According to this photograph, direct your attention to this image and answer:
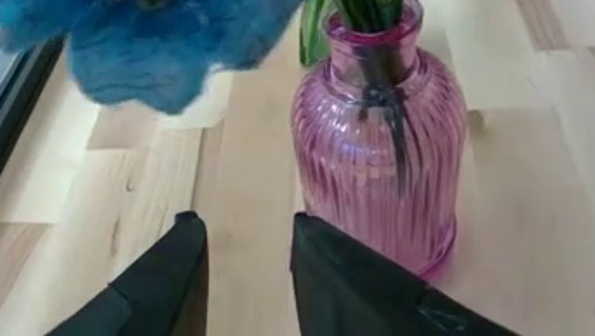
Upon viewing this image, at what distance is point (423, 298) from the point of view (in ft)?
0.246

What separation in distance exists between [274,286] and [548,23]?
230 millimetres

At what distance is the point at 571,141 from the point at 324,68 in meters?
0.161

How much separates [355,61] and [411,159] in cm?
4.2

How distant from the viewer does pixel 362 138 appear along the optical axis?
0.192 m

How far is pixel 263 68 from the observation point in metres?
0.360

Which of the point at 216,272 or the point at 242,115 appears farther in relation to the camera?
the point at 242,115

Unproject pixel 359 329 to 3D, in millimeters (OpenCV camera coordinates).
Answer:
(7, 21, 75)

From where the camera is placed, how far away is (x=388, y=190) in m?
0.206

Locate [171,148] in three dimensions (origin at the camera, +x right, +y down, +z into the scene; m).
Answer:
(-0.075, -0.011, 0.325)

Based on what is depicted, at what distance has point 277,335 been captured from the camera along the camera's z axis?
24.7 centimetres

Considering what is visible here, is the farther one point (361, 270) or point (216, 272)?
point (216, 272)

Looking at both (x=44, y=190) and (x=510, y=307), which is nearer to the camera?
(x=510, y=307)

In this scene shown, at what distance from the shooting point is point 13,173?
0.326 metres

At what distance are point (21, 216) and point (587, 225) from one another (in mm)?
283

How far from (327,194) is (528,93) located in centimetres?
16.4

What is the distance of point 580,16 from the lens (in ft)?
1.169

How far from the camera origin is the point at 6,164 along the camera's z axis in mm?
331

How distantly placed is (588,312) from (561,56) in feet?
0.505

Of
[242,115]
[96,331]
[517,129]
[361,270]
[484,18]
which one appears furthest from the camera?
[484,18]

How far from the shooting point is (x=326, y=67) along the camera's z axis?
19.3 centimetres

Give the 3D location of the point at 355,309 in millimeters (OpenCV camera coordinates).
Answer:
(7, 18, 76)

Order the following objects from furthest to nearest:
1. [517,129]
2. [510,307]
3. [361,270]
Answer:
[517,129], [510,307], [361,270]
